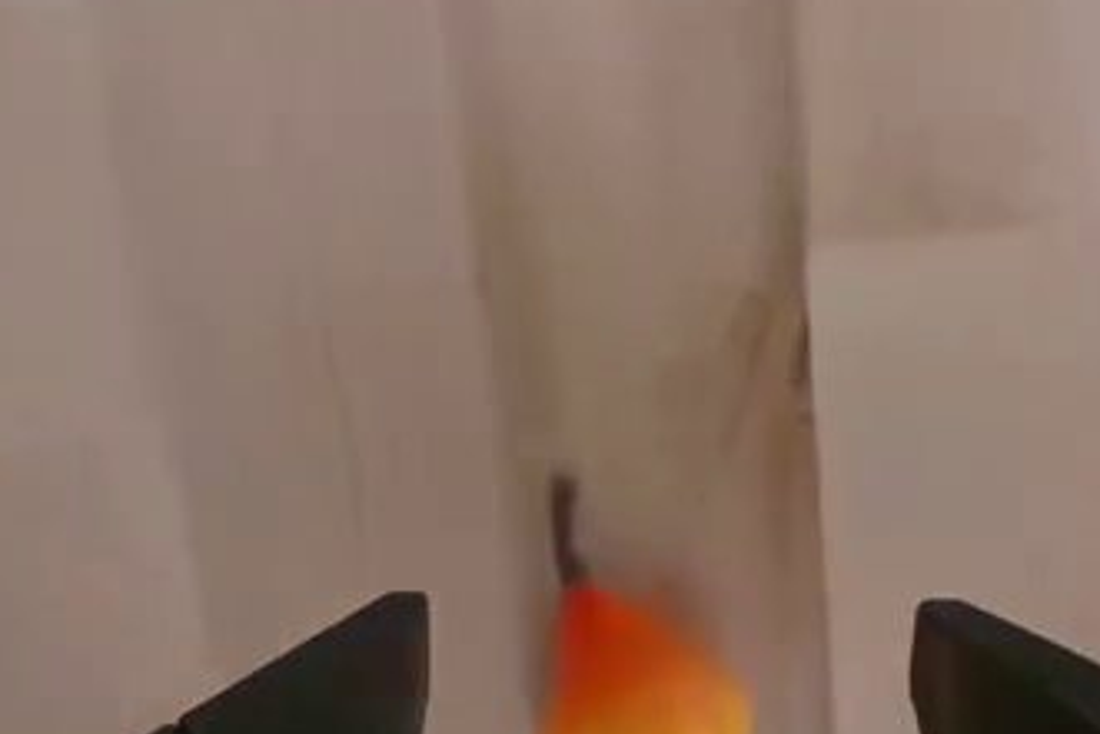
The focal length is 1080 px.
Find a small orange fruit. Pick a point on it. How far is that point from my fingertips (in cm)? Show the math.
Where the fingertips would meet: pixel (694, 637), depth ≈ 10.9 cm
Small orange fruit: pixel (639, 729), depth ≈ 14.2 cm
Forward = object depth - fingertip depth = 14.2 - 10.9 = 3.3 cm
Right of the fingertips ≈ -0.4 cm
Down from the fingertips ≈ 1.8 cm
Straight-line distance = √(forward² + right² + down²) = √(3.3² + (-0.4)² + 1.8²) = 3.8 cm
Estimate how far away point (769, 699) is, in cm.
16.8
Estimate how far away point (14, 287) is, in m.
0.15
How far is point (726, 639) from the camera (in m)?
0.17
